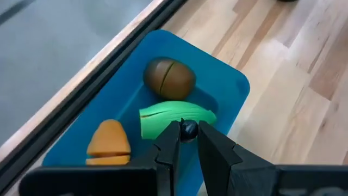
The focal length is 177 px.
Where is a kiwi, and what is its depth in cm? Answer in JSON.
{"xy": [169, 78], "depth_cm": 20.6}
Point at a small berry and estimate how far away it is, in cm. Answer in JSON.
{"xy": [189, 129], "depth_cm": 10.0}
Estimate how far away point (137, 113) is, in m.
0.236
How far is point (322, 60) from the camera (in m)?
0.285
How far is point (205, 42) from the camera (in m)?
0.281
